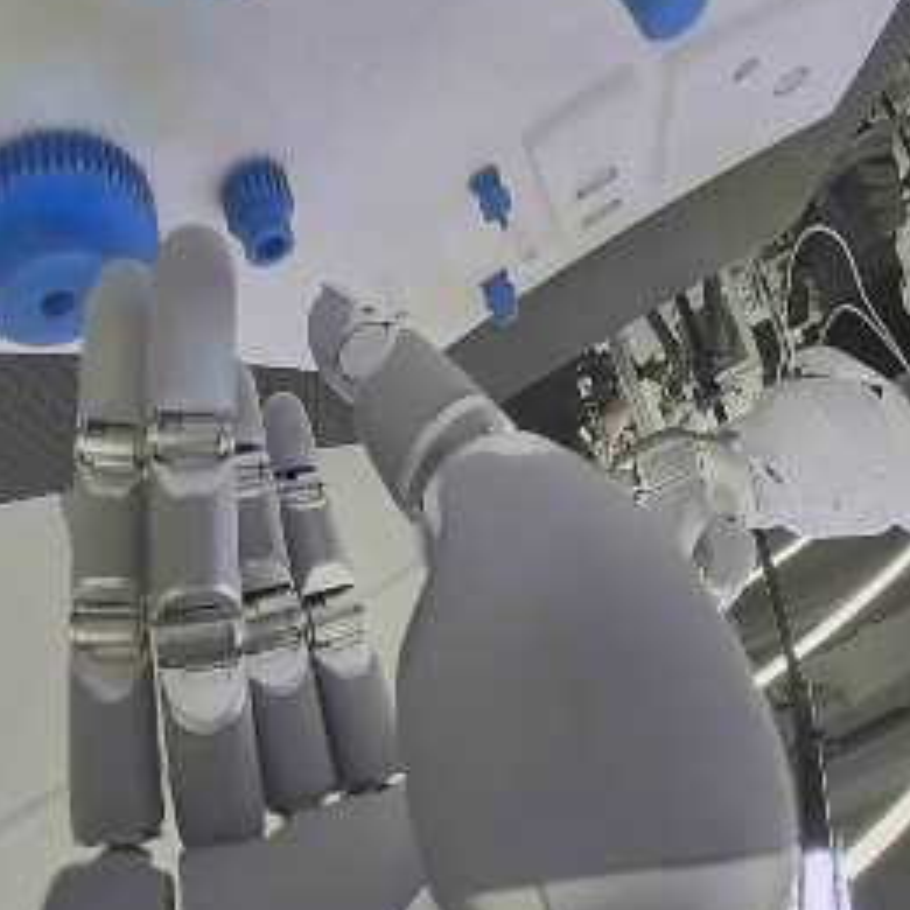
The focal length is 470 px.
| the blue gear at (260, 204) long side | 3 cm |
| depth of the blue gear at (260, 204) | 12 cm |
